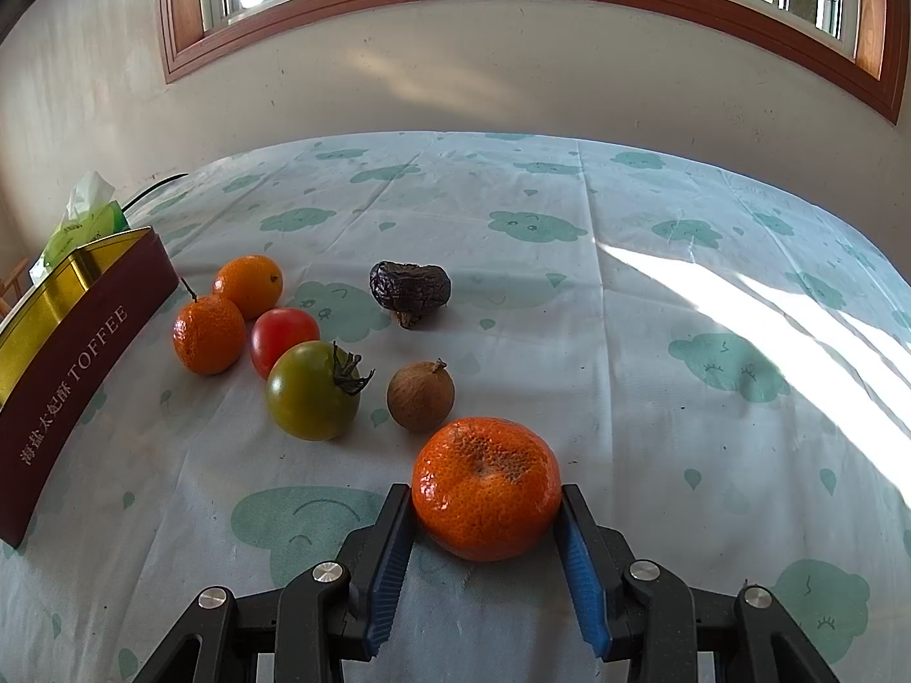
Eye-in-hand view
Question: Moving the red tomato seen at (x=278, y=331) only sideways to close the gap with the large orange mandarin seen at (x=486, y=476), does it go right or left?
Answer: right

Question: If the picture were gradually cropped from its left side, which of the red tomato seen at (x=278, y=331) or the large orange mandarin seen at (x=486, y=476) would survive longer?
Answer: the large orange mandarin

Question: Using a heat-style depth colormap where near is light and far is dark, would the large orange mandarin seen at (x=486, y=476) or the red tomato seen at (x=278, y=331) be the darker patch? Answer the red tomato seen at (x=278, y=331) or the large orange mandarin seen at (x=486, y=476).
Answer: the red tomato

